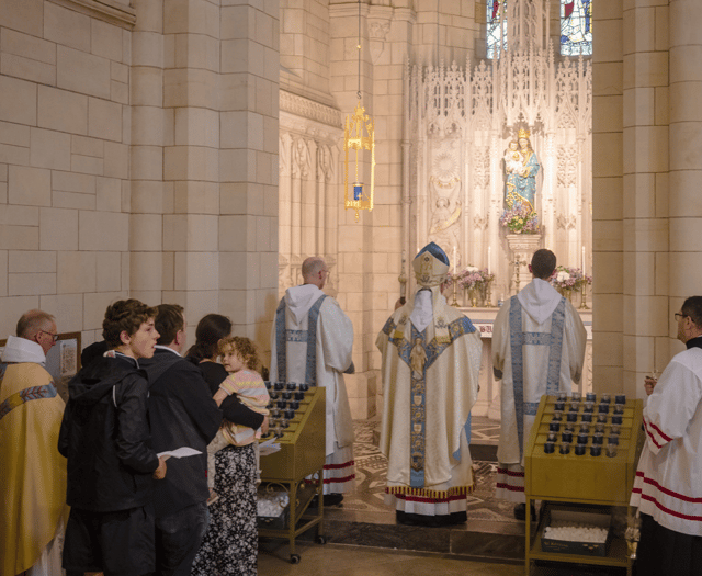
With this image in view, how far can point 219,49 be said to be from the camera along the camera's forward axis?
6.71m

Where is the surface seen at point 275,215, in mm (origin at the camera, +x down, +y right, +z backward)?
(-592, -615, -7066)

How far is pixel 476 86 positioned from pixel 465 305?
2883 millimetres

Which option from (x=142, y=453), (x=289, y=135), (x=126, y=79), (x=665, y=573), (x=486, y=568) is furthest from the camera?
(x=289, y=135)

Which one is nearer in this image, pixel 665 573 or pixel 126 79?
pixel 665 573

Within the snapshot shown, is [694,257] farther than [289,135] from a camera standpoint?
No

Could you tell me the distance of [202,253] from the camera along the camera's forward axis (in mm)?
6629

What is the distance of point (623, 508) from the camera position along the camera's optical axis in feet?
16.1

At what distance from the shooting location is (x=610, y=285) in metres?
6.03

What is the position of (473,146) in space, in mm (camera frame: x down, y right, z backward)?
(-1854, 1603, -11320)

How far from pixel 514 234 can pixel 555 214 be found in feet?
1.90

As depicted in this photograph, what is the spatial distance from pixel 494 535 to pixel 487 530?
67mm

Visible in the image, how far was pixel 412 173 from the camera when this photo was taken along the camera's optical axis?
37.6 ft

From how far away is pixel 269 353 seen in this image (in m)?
7.11

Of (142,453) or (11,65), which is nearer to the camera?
(142,453)

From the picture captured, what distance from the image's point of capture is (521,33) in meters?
11.2

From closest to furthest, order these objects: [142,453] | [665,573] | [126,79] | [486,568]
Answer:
[142,453] → [665,573] → [486,568] → [126,79]

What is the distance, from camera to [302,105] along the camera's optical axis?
10281 millimetres

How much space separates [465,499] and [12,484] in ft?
9.32

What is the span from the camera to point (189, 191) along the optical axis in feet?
21.5

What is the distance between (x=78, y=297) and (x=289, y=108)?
187 inches

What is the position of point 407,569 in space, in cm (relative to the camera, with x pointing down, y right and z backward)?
(171, 34, -523)

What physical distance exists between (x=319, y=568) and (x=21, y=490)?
6.05 feet
